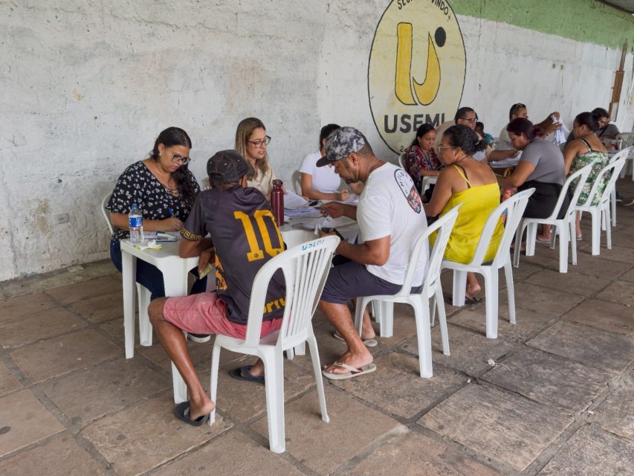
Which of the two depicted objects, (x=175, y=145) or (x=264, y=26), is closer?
(x=175, y=145)

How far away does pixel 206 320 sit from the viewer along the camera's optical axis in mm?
2106

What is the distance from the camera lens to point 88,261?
4304 millimetres

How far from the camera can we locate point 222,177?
2133 millimetres

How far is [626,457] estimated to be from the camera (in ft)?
6.65

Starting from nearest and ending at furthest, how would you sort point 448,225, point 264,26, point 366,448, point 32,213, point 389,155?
point 366,448
point 448,225
point 32,213
point 264,26
point 389,155

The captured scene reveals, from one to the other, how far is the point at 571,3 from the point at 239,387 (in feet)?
32.0

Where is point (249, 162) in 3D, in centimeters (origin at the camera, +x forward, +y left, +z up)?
(343, 43, 48)

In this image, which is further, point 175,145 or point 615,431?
point 175,145

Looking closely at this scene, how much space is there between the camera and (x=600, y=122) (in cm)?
591

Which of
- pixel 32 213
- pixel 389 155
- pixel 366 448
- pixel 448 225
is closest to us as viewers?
pixel 366 448

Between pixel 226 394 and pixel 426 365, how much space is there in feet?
3.17

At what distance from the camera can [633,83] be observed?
12991 millimetres

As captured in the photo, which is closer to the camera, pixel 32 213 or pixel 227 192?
pixel 227 192

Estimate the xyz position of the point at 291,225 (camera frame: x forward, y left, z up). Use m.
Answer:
(2.83, 0.13, 0.06)

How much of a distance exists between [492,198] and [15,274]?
3353 mm

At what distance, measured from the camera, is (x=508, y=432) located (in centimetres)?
219

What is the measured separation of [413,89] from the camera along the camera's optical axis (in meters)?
6.81

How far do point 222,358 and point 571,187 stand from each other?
336cm

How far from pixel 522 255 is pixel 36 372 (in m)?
3.86

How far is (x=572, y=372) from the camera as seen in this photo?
2.67m

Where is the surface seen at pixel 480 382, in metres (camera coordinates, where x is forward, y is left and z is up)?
(2.58, -0.79, -0.70)

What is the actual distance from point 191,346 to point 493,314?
5.58 ft
